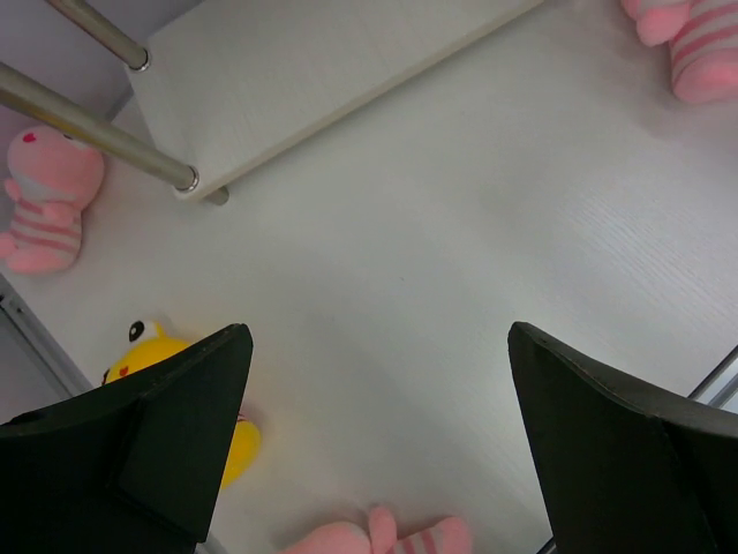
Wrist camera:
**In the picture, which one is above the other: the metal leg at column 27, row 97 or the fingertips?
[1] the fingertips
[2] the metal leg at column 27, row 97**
[2] the metal leg at column 27, row 97

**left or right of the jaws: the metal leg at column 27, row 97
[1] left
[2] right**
[1] left

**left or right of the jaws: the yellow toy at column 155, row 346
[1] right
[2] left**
[2] left

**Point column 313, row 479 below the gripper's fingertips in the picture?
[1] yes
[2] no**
[1] yes

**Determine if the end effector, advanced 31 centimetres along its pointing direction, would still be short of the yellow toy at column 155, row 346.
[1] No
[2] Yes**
[1] No

